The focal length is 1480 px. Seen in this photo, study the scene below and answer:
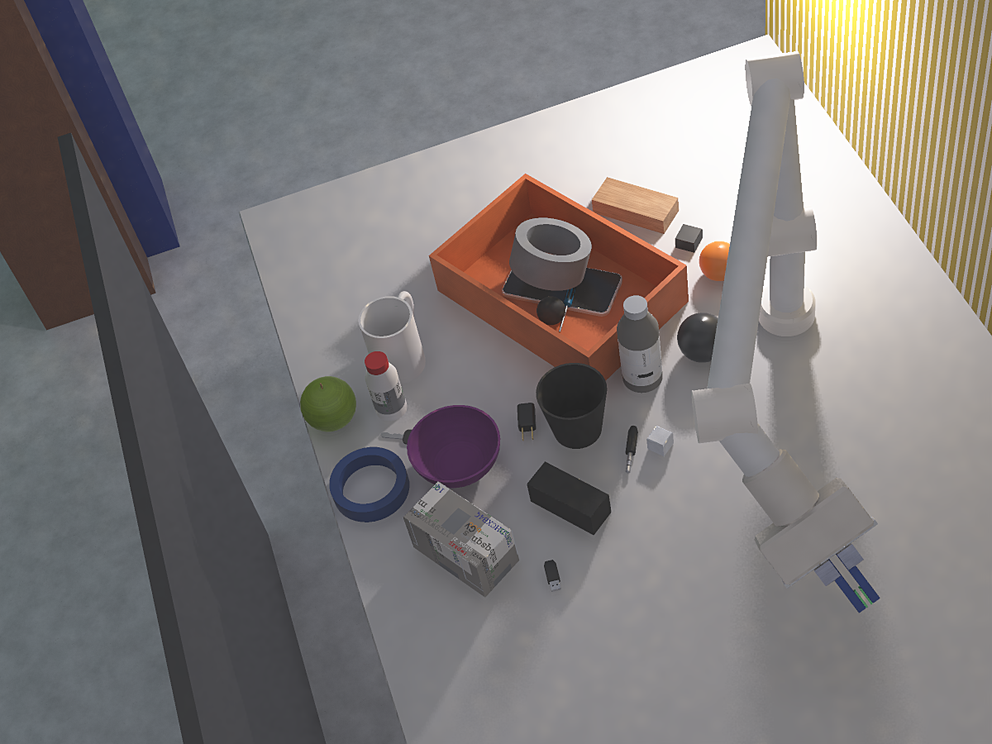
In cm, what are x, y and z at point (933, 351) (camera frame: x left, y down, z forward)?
(-57.5, -2.7, 194.7)

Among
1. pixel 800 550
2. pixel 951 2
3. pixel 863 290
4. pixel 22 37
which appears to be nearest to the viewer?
pixel 800 550

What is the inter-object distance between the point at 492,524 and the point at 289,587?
3.825 feet

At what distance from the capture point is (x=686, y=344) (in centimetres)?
195.2

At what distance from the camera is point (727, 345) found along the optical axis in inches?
63.78

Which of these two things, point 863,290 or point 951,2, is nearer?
point 951,2

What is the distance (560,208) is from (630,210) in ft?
0.334

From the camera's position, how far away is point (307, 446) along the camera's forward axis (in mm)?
3069

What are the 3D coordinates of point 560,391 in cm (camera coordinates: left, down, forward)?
(-8.5, 2.5, 193.8)

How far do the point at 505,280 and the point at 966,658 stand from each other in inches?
32.40

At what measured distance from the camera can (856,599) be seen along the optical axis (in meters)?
1.622

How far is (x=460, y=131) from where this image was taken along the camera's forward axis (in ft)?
11.800

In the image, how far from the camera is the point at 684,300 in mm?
2048

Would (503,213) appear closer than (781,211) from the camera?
No

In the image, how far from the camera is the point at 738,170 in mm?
2200

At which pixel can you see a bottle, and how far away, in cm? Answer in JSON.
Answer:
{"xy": [384, 387], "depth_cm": 194.5}

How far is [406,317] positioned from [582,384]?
0.880ft

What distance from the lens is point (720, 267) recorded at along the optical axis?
80.03 inches

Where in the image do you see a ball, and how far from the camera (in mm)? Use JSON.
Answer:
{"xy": [550, 310], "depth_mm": 2018}
